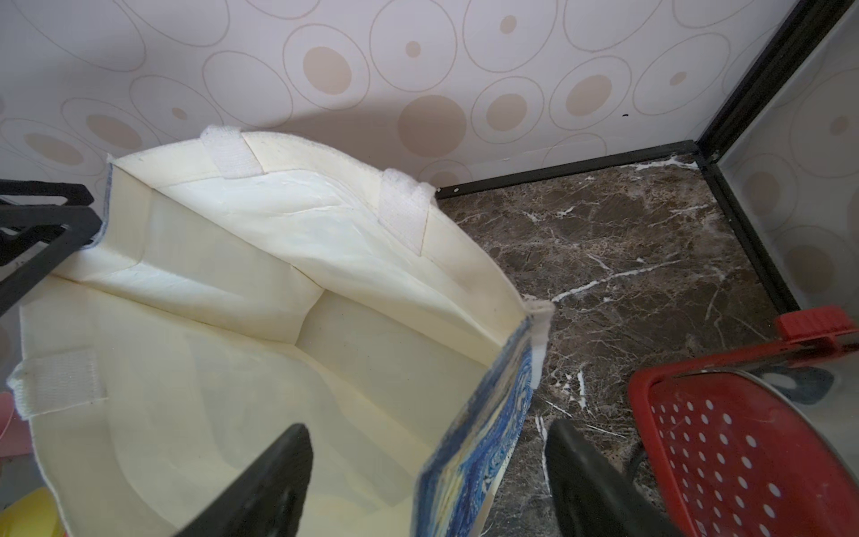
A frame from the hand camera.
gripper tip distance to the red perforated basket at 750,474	24.4 cm
